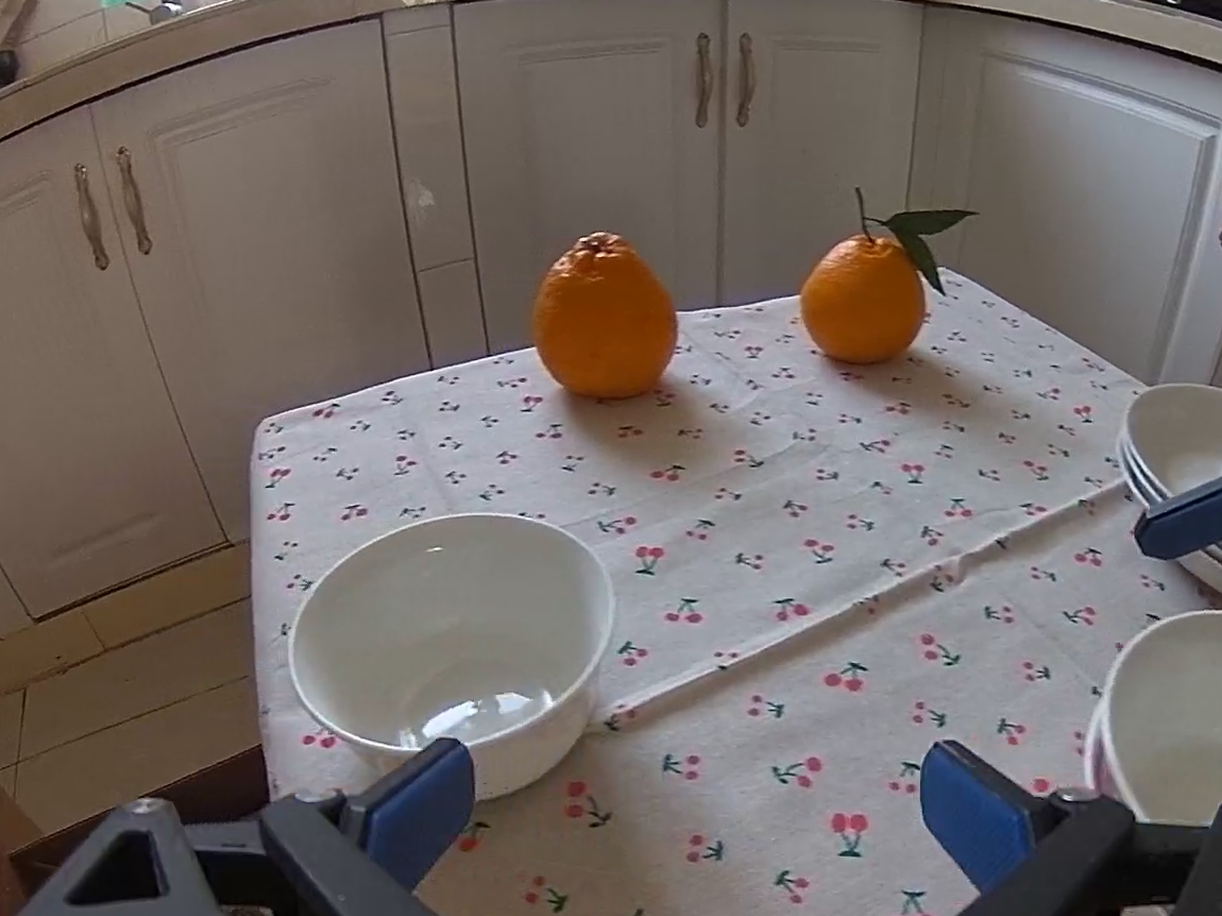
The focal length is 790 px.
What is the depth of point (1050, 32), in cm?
85.5
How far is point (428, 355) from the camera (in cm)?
105.2
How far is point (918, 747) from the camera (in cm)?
27.5
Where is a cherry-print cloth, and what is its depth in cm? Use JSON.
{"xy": [858, 565], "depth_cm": 34.8}
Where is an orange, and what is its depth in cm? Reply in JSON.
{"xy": [604, 321], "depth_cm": 40.9}
